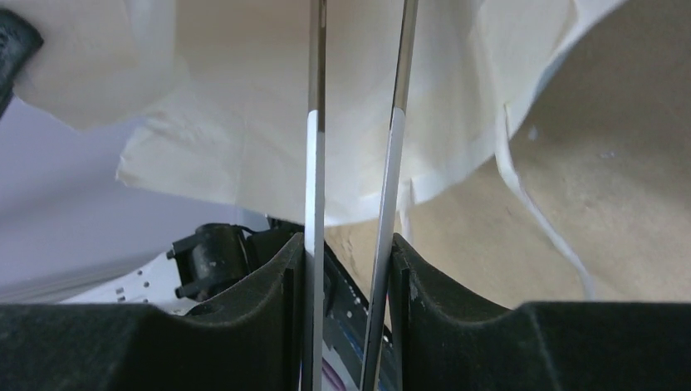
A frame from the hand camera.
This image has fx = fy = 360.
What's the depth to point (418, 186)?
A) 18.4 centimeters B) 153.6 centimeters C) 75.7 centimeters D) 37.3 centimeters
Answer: A)
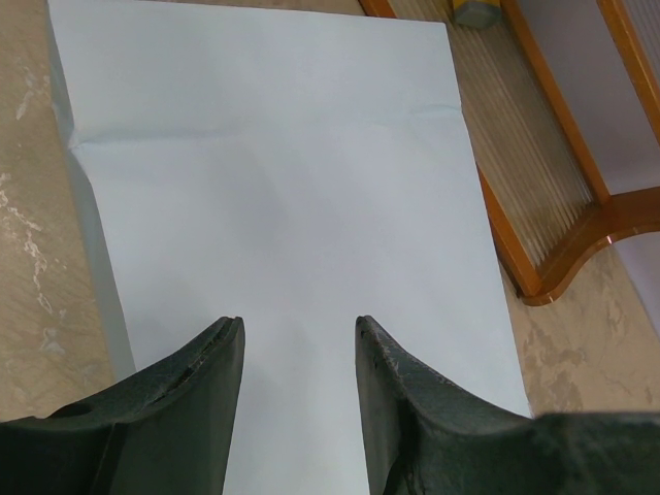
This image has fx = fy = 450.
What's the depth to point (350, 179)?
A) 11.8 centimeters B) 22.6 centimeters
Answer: B)
